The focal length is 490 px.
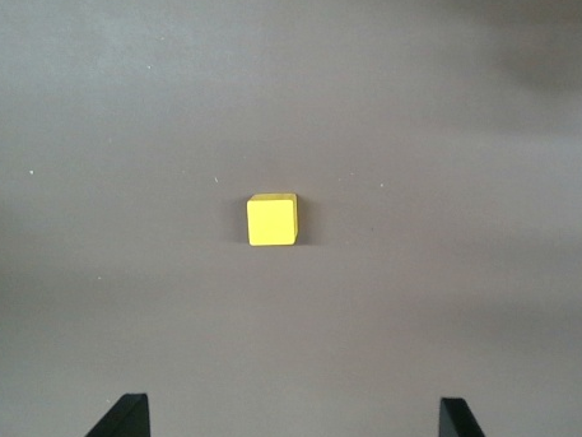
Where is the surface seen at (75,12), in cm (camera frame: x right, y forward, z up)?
(-23.5, 56.3, 22.6)

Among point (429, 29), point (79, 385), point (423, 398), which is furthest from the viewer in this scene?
point (79, 385)

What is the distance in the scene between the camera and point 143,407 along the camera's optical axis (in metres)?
0.149

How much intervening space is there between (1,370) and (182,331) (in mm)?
254

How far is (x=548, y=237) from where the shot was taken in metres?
0.552

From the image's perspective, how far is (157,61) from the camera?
564mm

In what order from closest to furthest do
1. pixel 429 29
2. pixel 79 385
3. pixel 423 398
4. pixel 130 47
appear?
pixel 429 29 → pixel 130 47 → pixel 423 398 → pixel 79 385

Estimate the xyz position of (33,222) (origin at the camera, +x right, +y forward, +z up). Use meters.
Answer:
(-0.311, 0.622, -0.005)

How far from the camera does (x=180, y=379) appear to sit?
2.122ft

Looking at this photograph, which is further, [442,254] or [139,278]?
[139,278]

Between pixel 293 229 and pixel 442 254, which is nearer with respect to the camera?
pixel 293 229

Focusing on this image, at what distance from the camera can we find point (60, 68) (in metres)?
0.578

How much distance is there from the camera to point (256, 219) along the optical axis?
0.536 meters

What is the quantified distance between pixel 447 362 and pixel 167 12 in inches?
20.62

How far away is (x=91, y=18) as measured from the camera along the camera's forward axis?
56.3 cm

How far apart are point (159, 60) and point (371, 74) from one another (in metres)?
0.235

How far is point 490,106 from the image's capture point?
0.530 meters

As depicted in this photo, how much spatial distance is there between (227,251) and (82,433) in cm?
33.6

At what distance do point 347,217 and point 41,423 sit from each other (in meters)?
0.503

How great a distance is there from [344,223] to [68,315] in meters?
0.371

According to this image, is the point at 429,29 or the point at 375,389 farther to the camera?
the point at 375,389

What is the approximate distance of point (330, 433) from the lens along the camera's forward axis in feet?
2.096

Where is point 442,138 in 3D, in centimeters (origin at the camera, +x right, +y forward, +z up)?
(17.0, 54.3, 9.0)
